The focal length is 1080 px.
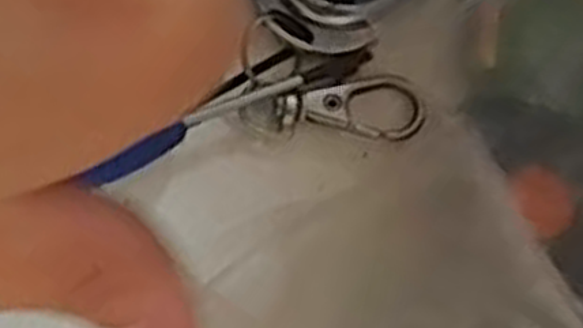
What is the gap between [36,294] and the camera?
12.6 cm

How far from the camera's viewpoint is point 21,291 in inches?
4.89

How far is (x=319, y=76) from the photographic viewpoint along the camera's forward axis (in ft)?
0.66

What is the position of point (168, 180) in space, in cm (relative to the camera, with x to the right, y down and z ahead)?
(-2.3, 0.3, 20.0)

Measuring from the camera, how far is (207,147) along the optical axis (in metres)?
0.20

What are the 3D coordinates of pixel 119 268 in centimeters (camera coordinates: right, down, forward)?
(-2.1, 1.3, 13.3)

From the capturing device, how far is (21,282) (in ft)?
0.41

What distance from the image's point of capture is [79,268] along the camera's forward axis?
128 mm

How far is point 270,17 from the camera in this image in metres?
0.20

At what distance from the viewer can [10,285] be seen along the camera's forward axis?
0.12 metres

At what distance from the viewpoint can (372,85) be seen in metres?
0.20
